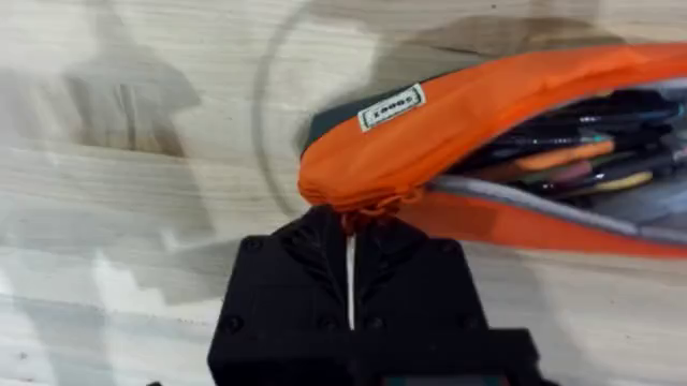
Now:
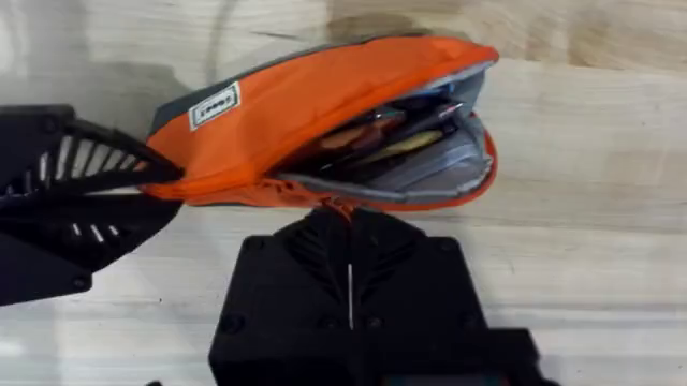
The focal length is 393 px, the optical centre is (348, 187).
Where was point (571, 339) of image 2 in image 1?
out of view
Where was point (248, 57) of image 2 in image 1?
[427, 73]
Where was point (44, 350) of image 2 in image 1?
[168, 370]
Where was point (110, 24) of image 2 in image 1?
[287, 36]
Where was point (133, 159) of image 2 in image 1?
moved
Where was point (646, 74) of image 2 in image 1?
out of view
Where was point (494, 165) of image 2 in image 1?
out of view
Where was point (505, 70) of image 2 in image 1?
out of view
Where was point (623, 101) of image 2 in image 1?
out of view
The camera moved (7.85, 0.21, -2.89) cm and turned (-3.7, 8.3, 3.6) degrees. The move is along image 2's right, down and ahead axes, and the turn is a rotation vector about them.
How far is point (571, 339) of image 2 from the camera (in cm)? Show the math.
Same point in image 1: out of view, so can't triangulate
Estimated depth ≈ 39.9 cm
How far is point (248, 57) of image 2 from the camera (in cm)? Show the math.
Same point in image 1: (427, 73)
Lens distortion: small
With the camera's turn undone = (427, 73) rotated by (3.7, -8.3, -3.6) degrees = (362, 44)
Shift in x = 362 − 248 = 114 px
Pixels from centre = 362 − 348 = 14 px
Depth = (focal length × move right − pixels from centre × move ahead) ÷ shift = (393 × 7.85 − 14 × (-2.89)) ÷ 114 = (3085.05 − (-40.46)) ÷ 114 = 3125.51 ÷ 114 = 27.4 cm
